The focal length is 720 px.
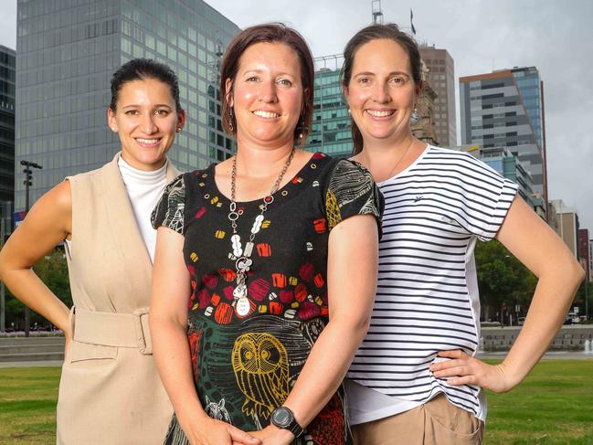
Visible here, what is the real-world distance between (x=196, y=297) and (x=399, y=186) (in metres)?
0.96

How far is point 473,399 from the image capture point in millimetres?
2750

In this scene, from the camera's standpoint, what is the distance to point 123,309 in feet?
10.6

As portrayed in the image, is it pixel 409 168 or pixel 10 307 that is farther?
pixel 10 307

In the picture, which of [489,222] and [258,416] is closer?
[258,416]

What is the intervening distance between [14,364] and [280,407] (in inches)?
813

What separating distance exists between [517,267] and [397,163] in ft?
199

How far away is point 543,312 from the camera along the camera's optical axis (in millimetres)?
2891

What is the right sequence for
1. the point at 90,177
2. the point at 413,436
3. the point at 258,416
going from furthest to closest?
the point at 90,177 → the point at 413,436 → the point at 258,416

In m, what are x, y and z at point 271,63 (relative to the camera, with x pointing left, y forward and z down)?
(0.08, 2.48, -0.55)

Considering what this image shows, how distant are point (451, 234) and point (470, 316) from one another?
33cm

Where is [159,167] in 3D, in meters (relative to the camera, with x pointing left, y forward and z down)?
(0.68, 3.60, -0.27)

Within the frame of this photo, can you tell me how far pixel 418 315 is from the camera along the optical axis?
2662 mm

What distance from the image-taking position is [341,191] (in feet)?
7.56

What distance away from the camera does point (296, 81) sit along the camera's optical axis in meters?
2.51

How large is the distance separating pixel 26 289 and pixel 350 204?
2.25 metres

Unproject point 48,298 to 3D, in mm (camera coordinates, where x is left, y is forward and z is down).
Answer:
(1289, 3754, 395)

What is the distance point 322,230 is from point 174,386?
684 mm

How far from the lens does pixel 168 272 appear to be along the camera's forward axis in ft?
8.09

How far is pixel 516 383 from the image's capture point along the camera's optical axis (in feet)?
9.45

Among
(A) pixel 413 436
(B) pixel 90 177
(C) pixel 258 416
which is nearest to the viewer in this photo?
(C) pixel 258 416

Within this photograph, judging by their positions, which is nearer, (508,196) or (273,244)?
(273,244)

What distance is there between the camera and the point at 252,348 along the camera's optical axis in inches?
88.8
